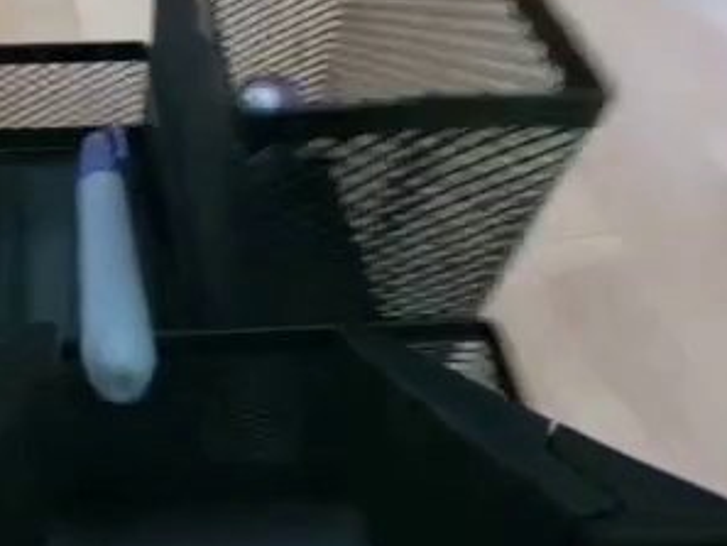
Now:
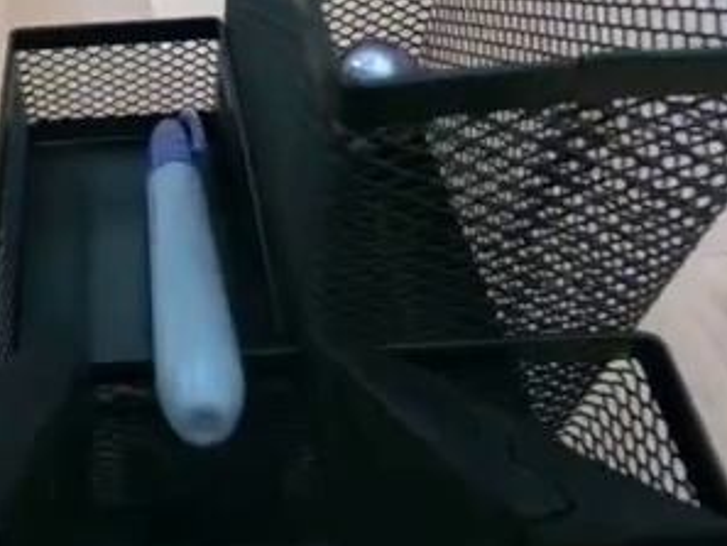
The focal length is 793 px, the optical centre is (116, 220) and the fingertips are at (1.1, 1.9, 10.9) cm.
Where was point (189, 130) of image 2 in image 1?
[115, 143]
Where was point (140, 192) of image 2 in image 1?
[70, 196]
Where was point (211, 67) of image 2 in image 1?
[137, 86]
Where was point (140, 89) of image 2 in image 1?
[72, 104]
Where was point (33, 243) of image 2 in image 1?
out of view
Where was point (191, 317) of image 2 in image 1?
[115, 307]
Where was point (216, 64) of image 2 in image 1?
[142, 84]
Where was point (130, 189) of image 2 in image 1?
[62, 193]
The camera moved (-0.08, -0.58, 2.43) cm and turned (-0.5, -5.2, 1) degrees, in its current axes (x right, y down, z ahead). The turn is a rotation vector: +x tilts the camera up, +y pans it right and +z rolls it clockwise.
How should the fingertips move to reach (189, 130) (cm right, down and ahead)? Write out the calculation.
Match in image 1: (115, 143)
Lens distortion: small
With the camera's turn undone = (115, 143) rotated by (0.5, 5.2, -1) degrees = (186, 135)
Shift in y = 135 - 130 = 5 px, too small to triangulate
Depth by eye: about 18.7 cm
Right of the camera = (x - centre x) * depth / focal length = (189 - 116) * 18.7 / 793 = 1.7 cm
Down from the camera = (y - centre y) * depth / focal length = (130 - 220) * 18.7 / 793 = -2.1 cm
Offset = (right, down, depth) - fingertips = (1.7, -2.1, 18.7) - (1.1, 1.9, 10.9) = (0.6, -4.0, 7.8) cm
Between the fingers? no
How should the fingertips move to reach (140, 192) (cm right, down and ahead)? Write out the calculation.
Match in image 1: (70, 196)
Lens distortion: small
With the camera's turn undone = (70, 196) rotated by (0.5, 5.2, -1) degrees = (142, 189)
Shift in y = 189 - 192 = -3 px, too small to triangulate
Depth by eye: about 19.7 cm
Right of the camera = (x - centre x) * depth / focal length = (140 - 116) * 19.7 / 793 = 0.6 cm
Down from the camera = (y - centre y) * depth / focal length = (192 - 220) * 19.7 / 793 = -0.7 cm
Offset = (right, down, depth) - fingertips = (0.6, -0.7, 19.7) - (1.1, 1.9, 10.9) = (-0.5, -2.6, 8.8) cm
Between the fingers? no
